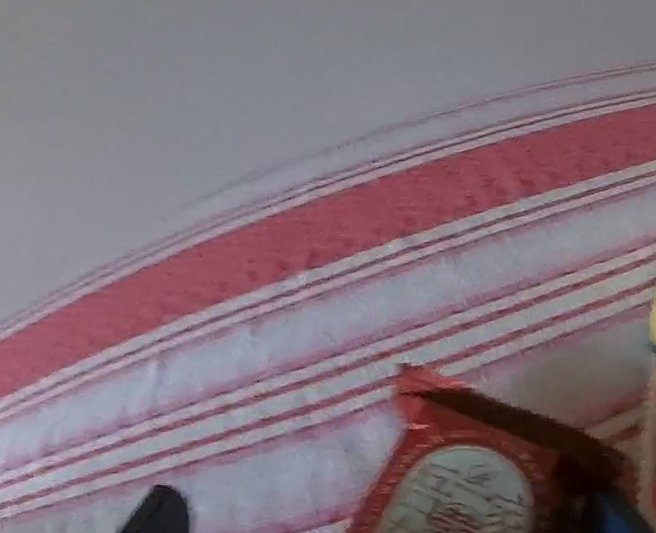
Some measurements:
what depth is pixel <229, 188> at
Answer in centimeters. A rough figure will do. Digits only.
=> 27
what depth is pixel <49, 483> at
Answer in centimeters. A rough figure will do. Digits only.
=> 16
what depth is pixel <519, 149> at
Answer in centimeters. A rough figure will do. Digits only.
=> 23
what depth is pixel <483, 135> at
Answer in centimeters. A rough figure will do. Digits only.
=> 24
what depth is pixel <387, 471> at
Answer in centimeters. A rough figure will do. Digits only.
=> 10
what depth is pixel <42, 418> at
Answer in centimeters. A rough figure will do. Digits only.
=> 19
